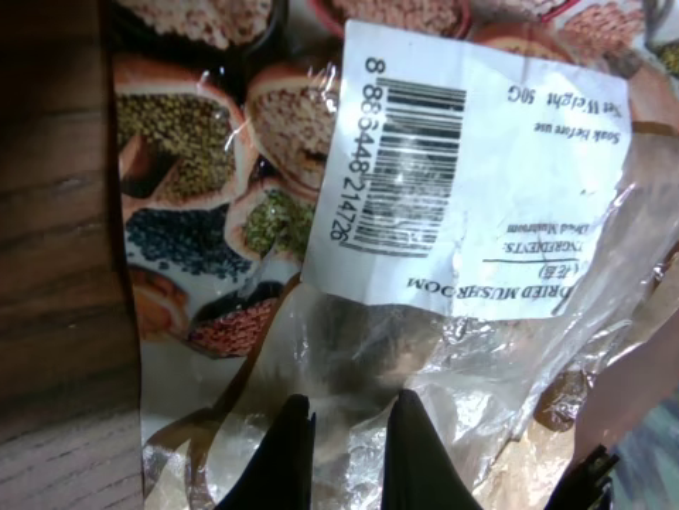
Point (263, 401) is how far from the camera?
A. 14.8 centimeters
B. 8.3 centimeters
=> B. 8.3 centimeters
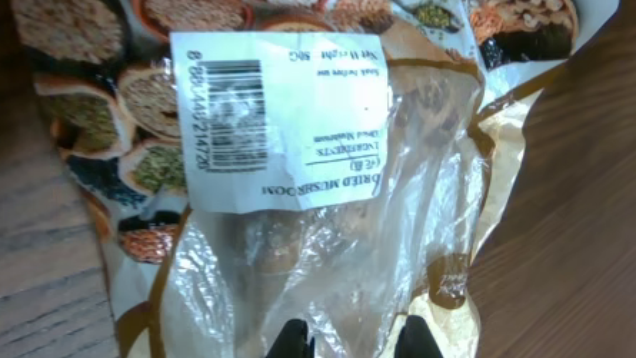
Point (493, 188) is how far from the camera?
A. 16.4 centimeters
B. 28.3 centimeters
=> A. 16.4 centimeters
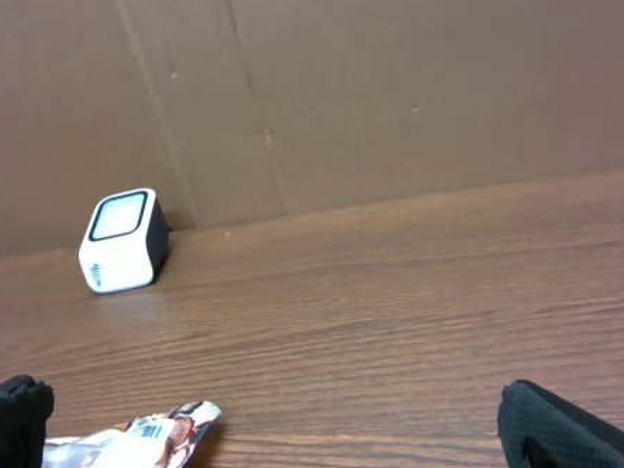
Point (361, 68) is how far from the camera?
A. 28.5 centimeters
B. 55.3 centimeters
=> B. 55.3 centimeters
